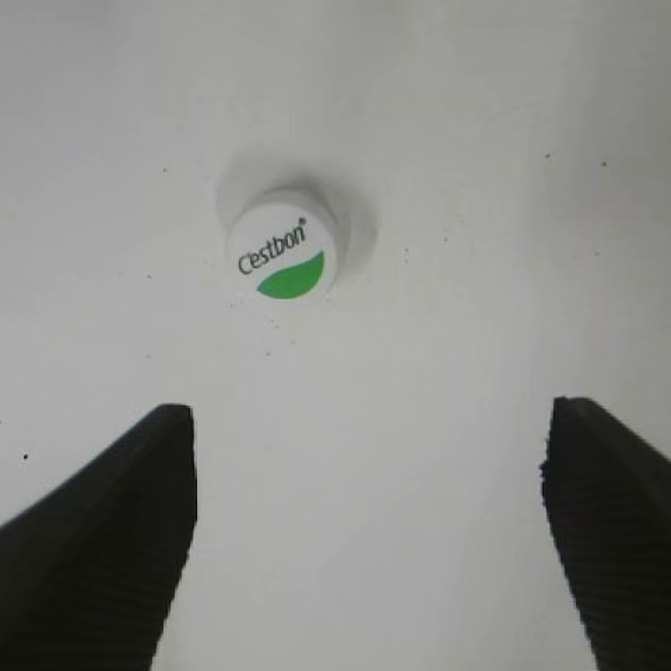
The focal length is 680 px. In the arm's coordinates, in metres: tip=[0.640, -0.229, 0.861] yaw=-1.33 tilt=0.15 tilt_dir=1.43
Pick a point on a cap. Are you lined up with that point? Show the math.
Cap: pixel (287, 250)
Spot straight below the gripper: (404, 307)
Gap right in the picture ≈ -0.030 m
Gap up in the picture ≈ 0.018 m
Picture right, in the arm's axes = (cos(yaw), sin(yaw)) = (cos(-1.33), sin(-1.33)) = (0.238, -0.971)
Picture up, in the arm's axes = (-sin(yaw), cos(yaw)) = (0.971, 0.238)
Move = gap right · picture right + gap up · picture up = -0.030 · (0.238, -0.971) + 0.018 · (0.971, 0.238) = (0.010, 0.033) m
Goal = tip + move = (0.640, -0.229) + (0.010, 0.033) = (0.650, -0.196) m
Length of the move = √(0.010² + 0.033²) = 0.034 m
Lined up (within 0.02 m)? 0.034 ≥ 0.02, so no
